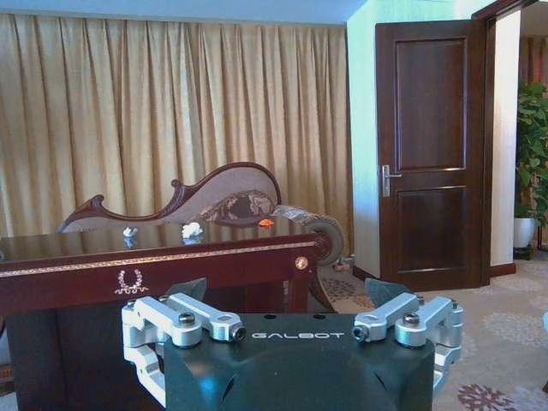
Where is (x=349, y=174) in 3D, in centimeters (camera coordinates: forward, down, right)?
(348.9, -34.7, 82.8)

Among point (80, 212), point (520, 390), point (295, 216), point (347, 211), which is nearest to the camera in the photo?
point (520, 390)

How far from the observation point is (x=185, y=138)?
3.024 meters

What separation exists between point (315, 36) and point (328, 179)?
141.4cm

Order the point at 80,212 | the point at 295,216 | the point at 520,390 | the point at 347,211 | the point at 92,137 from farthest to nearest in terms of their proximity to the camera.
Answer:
1. the point at 347,211
2. the point at 92,137
3. the point at 80,212
4. the point at 295,216
5. the point at 520,390

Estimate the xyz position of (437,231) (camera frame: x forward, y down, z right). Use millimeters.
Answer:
(2568, 186, 1285)

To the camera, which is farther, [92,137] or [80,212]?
[92,137]

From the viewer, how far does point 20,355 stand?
4.386 ft

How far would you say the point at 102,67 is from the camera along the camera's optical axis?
2.840m

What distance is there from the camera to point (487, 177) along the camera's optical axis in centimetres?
253.3

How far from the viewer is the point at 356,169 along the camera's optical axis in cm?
292.8

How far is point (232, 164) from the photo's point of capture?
2672mm

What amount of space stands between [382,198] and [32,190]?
2887 millimetres

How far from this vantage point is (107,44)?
9.344 feet

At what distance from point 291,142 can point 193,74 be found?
1.109 metres

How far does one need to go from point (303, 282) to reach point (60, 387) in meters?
1.144

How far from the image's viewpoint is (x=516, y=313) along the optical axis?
2170 mm

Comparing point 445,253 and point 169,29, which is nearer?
point 445,253

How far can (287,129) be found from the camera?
10.881 feet

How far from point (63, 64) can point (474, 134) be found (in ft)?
10.965

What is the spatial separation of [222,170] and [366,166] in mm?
1175

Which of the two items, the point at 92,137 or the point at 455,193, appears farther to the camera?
the point at 92,137

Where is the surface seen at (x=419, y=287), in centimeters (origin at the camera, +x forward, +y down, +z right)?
(258.2, 61.9, 115.3)
